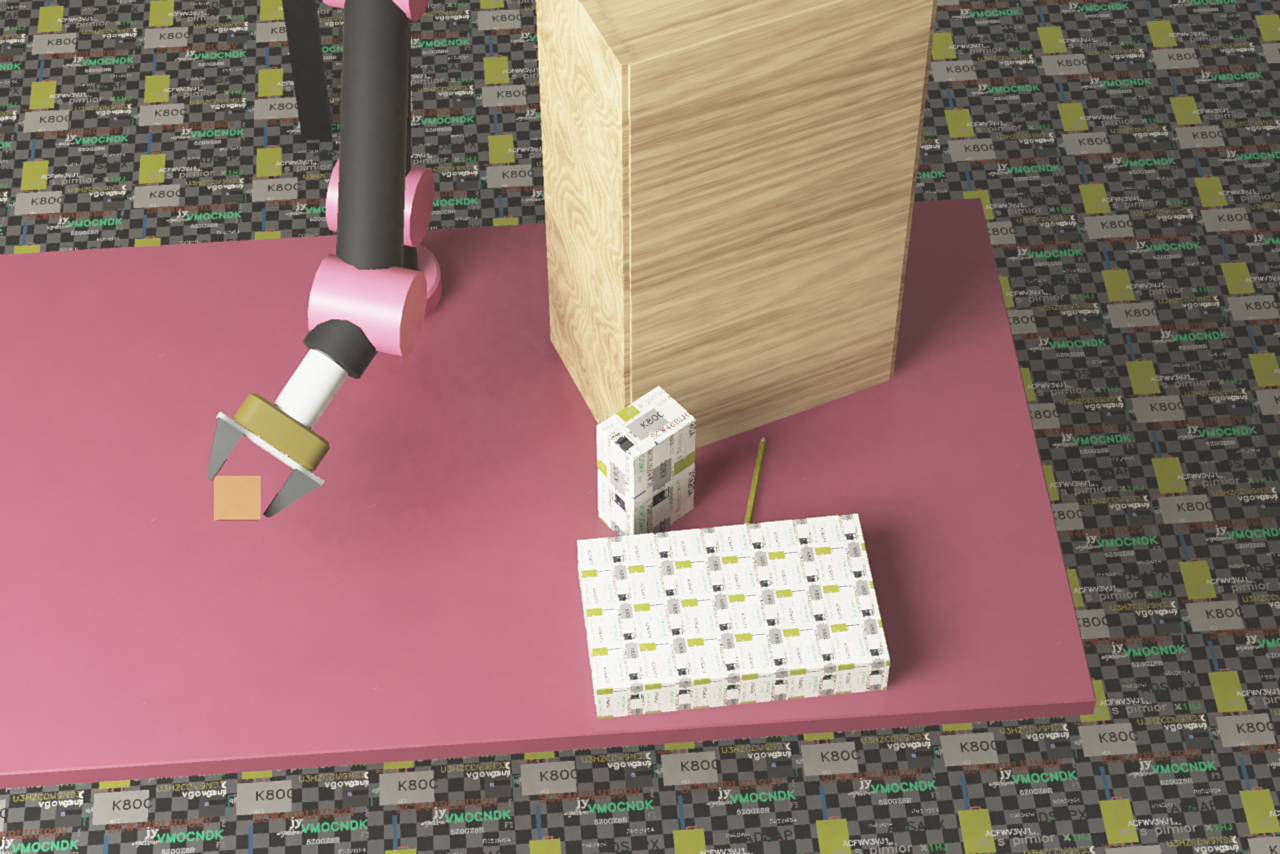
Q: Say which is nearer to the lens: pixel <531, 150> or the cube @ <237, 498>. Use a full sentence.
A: Of the cube @ <237, 498> and pixel <531, 150>, the one nearer the lens is the cube @ <237, 498>.
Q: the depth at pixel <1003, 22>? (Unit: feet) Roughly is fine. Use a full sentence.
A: The range from the camera to pixel <1003, 22> is 15 feet.
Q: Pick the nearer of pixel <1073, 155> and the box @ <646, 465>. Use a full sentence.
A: The nearer to the camera, of pixel <1073, 155> and the box @ <646, 465>, is the box @ <646, 465>.
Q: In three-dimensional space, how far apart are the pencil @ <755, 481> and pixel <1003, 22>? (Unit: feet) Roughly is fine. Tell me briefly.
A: Straight-line distance, the pencil @ <755, 481> to pixel <1003, 22>: 7 feet.
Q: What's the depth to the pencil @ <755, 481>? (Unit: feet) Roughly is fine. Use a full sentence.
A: The pencil @ <755, 481> sits 9 feet from the camera.
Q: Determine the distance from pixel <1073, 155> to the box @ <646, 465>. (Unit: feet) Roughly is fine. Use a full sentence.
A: The distance separating pixel <1073, 155> and the box @ <646, 465> is roughly 6 feet.
